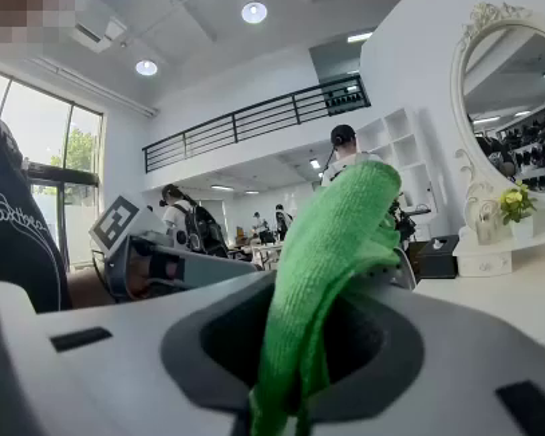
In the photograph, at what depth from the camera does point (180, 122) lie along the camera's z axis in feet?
15.179

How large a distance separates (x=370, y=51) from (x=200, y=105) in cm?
402.8

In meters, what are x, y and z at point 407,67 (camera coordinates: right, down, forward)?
(1.530, -1.638, 1.557)

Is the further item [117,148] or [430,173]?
[117,148]

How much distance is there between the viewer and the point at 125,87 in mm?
4122

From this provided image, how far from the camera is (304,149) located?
156.99 inches

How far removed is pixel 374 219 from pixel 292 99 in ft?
14.841

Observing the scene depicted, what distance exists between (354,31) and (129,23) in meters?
5.194

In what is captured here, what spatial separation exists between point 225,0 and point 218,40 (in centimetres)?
113.7

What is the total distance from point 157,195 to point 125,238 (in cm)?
578.8

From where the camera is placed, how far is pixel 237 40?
3.781 metres

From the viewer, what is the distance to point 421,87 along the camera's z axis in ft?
4.868

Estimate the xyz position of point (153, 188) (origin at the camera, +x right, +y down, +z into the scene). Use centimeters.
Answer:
(-316.0, -66.3, 498.1)

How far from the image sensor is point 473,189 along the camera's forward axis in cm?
49.1

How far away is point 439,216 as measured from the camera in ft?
5.139

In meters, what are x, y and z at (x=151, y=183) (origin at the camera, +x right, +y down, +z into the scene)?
(-3.220, -0.804, 4.982)

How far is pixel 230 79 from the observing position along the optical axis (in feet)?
13.408

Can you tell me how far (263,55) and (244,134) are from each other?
2005mm

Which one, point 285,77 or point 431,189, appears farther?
point 285,77

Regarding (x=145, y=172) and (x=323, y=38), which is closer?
(x=323, y=38)

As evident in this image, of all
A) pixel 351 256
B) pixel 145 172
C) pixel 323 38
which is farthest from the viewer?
pixel 145 172

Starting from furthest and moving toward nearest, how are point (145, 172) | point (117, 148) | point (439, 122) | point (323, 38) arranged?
point (145, 172) → point (117, 148) → point (323, 38) → point (439, 122)

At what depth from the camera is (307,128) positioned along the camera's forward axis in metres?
3.805
